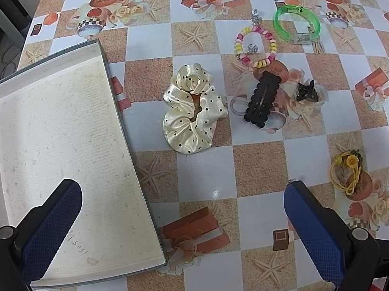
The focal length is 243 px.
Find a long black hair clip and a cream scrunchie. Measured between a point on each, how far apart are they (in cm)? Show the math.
Long black hair clip: at (262, 100), depth ~ 29.4 cm
Cream scrunchie: at (193, 111), depth ~ 27.6 cm
Gap in the image plane ~ 9.0 cm
Depth gap = 29.4 - 27.6 = 1.8 cm
Straight-line distance = sqrt(gap in the image plane**2 + depth gap**2) = sqrt(9.0**2 + 1.8**2) = 9.2 cm
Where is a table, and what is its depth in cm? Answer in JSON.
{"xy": [262, 287], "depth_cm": 21.5}
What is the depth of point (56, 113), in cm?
29.8
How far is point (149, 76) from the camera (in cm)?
31.8
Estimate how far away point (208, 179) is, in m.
0.269
